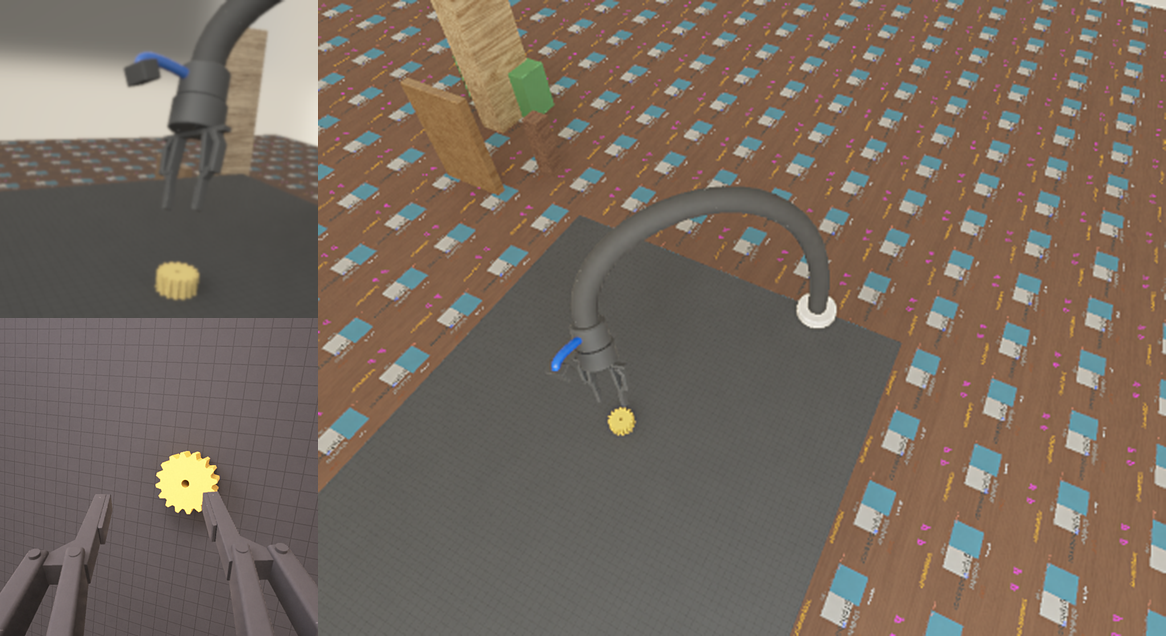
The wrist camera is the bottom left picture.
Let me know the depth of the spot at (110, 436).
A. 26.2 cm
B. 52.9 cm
A

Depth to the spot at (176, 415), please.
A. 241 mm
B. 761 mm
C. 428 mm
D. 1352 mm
A

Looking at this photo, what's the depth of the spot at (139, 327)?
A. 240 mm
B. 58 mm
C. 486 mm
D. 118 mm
A

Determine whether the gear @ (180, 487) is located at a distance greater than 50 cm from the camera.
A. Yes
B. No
B

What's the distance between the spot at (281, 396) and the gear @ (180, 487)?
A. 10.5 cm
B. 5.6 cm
A

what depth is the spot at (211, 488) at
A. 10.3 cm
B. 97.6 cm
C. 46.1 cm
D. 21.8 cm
D

